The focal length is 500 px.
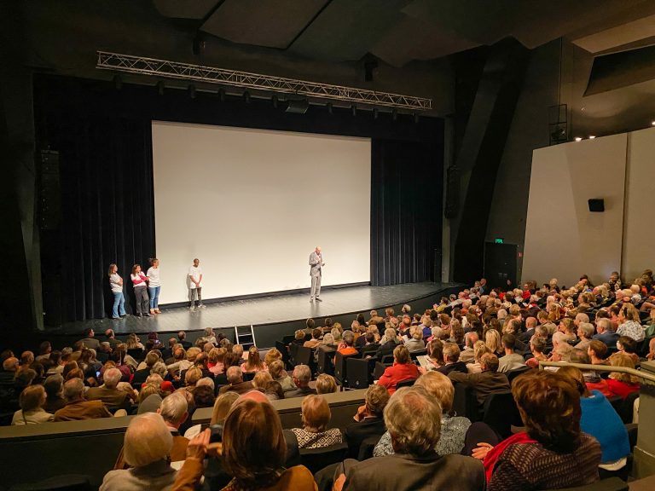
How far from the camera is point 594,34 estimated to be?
11281 millimetres

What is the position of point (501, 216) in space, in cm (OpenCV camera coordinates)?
(506, -83, 1449)

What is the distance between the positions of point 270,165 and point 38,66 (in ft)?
17.1

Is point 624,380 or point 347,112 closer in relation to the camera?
point 624,380

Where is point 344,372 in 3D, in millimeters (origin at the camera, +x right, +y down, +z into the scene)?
(204, 1554, 6102)

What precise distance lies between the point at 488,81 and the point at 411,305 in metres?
6.40

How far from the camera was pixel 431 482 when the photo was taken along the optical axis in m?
1.64

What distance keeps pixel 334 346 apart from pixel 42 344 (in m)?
3.85

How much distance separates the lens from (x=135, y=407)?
163 inches

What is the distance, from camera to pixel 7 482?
2832 mm

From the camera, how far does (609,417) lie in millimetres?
2350

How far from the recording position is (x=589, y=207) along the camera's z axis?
11.3m

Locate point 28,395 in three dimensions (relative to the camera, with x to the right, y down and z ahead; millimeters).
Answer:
(-2143, 1079, 3564)

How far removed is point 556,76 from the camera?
497 inches

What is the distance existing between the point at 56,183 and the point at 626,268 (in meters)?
11.6

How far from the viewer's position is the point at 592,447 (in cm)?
184

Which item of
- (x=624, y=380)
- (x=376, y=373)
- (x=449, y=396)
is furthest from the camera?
(x=376, y=373)

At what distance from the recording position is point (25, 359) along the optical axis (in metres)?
5.96

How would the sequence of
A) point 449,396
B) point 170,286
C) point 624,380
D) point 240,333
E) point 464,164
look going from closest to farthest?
point 449,396, point 624,380, point 240,333, point 170,286, point 464,164

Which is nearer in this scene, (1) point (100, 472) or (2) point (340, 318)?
(1) point (100, 472)

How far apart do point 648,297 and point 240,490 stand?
899cm

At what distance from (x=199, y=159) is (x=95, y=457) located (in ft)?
30.2

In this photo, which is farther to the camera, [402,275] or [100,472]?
[402,275]
